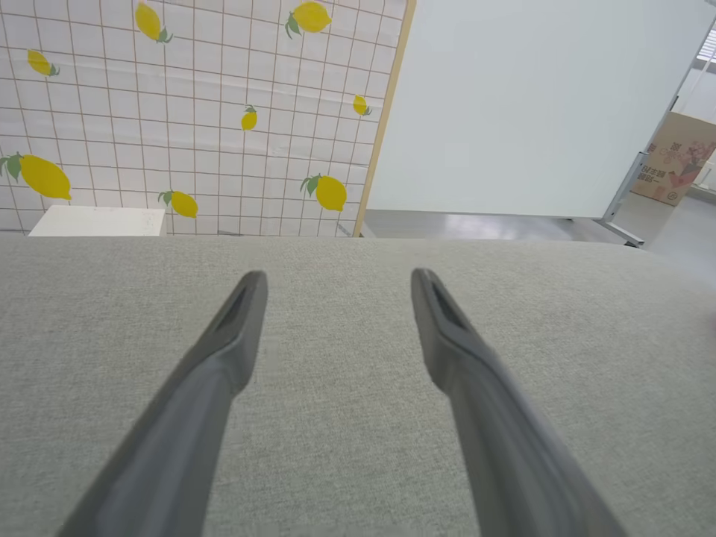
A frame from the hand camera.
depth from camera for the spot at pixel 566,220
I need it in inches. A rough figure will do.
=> It's about 61 in away.
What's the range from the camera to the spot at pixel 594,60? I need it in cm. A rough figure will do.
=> Its depth is about 111 cm.
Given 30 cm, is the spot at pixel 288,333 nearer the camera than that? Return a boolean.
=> True
